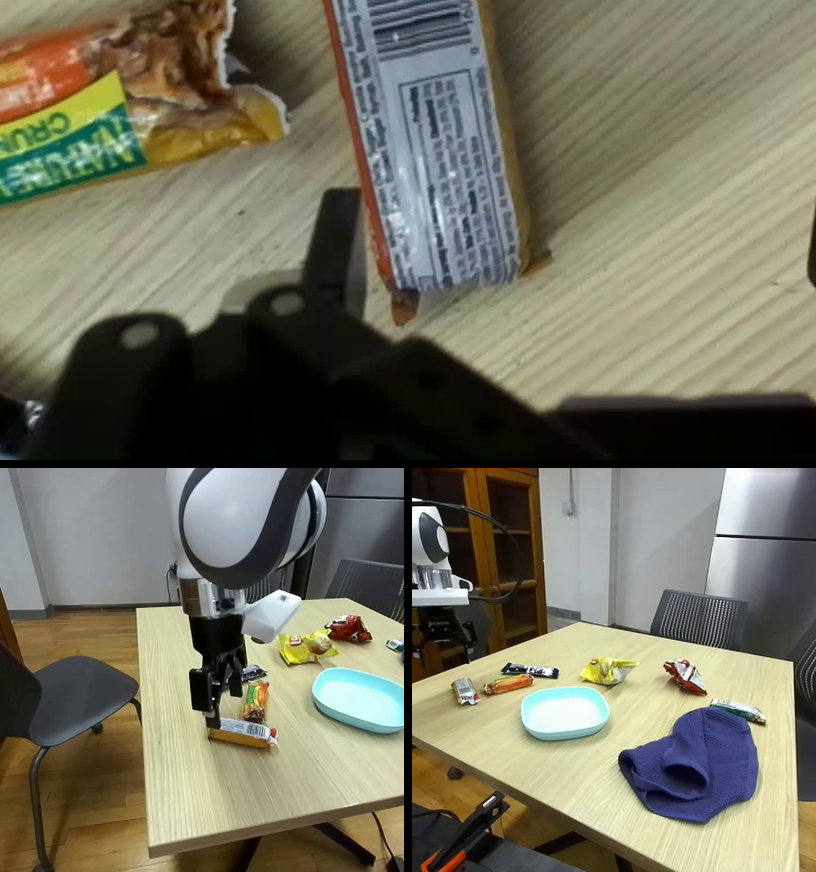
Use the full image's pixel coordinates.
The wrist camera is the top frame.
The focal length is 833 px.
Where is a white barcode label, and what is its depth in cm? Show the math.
Position in the image: (426, 64)
Opposite edges: (352, 96), (487, 72)
Span in pixels = √((487 - 352)² + (96 - 72)²) = 137 px
Real span ≈ 3.4 cm
Distance = focal length · real span / span in pixels = 833 · 3.4 / 137 = 20.7 cm
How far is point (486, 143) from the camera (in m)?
0.207
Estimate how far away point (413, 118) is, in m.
0.205
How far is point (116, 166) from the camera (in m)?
0.208
